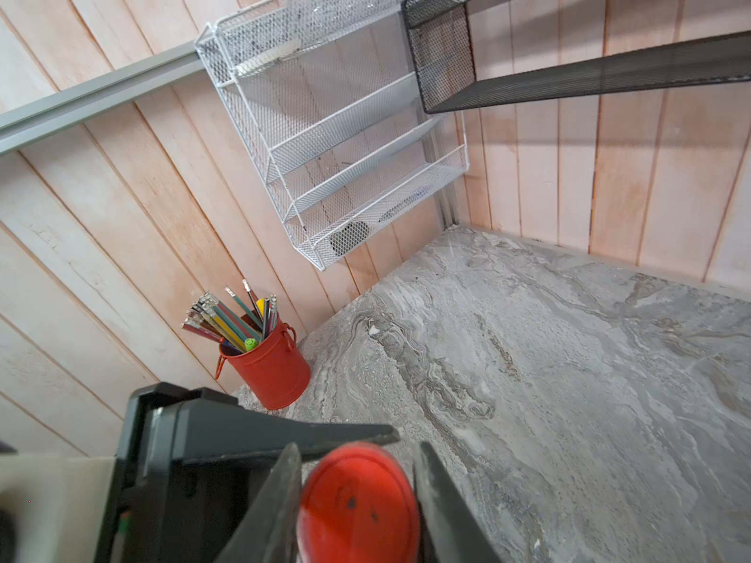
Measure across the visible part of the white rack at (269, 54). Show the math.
True size ~ 26.9 cm
Edges: (249, 155), (413, 74)
Size in pixels = sqrt((413 - 249)**2 + (155 - 74)**2) = 183 px
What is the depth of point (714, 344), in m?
0.338
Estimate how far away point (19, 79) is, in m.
0.376
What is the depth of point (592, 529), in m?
0.265
